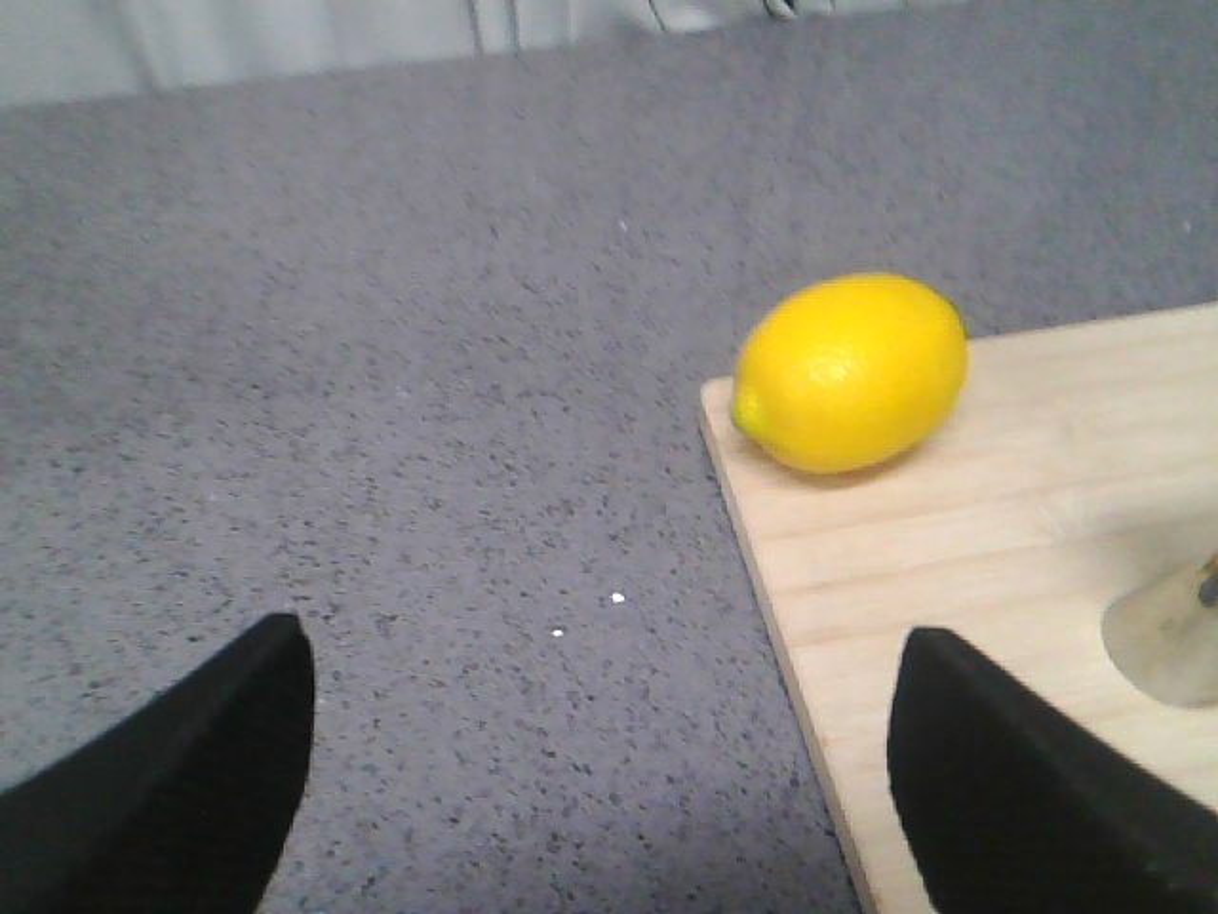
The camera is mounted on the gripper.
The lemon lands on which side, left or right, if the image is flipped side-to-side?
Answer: left
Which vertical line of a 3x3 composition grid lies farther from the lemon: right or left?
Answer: left
